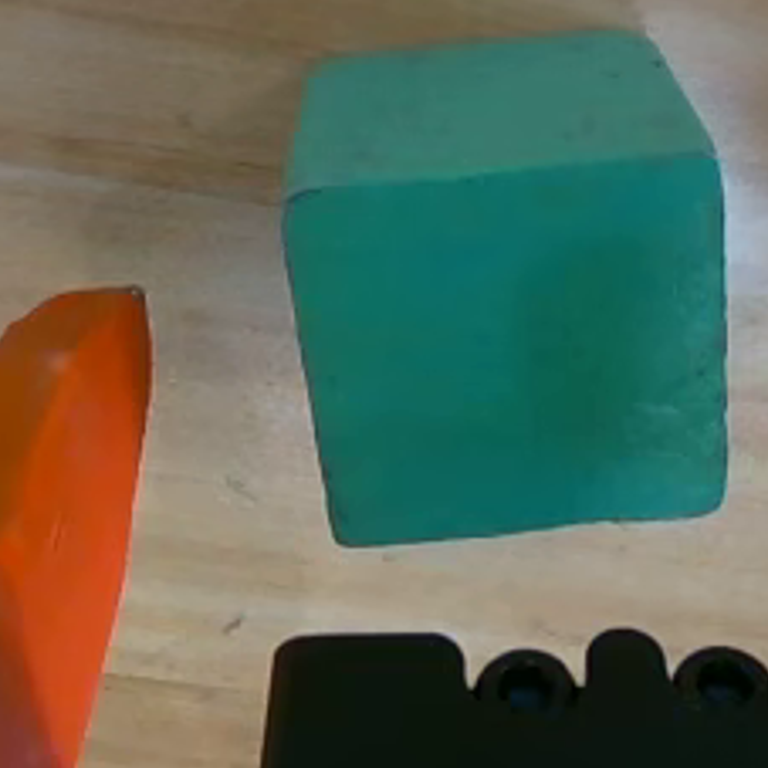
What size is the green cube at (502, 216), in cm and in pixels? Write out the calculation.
True size ≈ 5.3 cm
Endpoints: (487, 45), (532, 527)
Size in pixels = √((532 − 487)² + (527 − 45)²) = 484 px
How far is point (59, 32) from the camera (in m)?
0.153
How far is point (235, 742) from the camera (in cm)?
20.1
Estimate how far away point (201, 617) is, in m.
0.191
